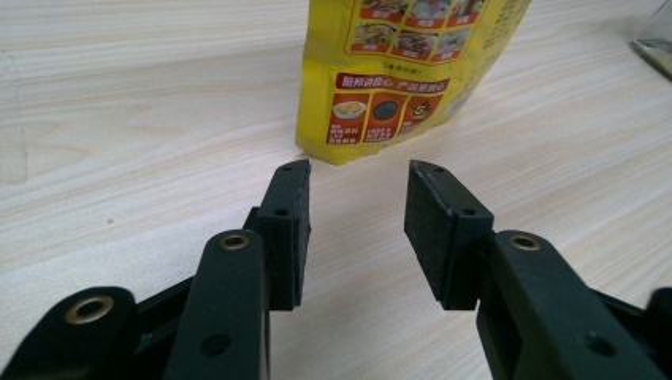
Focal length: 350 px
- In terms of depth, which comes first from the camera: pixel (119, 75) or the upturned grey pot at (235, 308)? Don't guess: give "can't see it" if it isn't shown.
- can't see it
